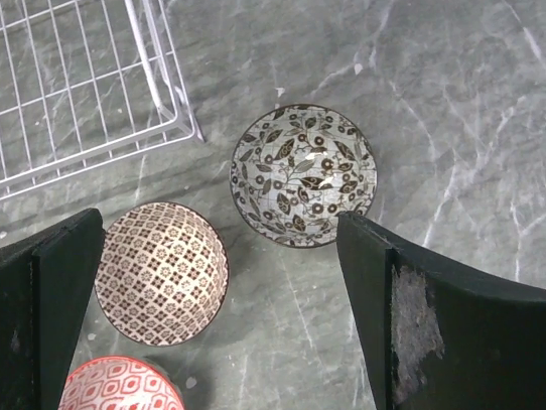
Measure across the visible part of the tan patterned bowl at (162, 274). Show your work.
Real size ≈ 11.1 cm
Edges: (146, 344), (180, 206)
Size in the image = √((180 - 146)² + (344 - 206)²) = 142 px
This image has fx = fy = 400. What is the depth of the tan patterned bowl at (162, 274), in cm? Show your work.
Depth = focal length × real size / size in the image = 400 × 11.1 / 142 = 31.3 cm
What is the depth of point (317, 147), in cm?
36.2
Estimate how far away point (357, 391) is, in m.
0.346
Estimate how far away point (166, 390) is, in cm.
32.2
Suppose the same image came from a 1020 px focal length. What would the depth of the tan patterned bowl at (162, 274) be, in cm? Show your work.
Depth = focal length × real size / size in the image = 1020 × 11.1 / 142 = 79.7 cm
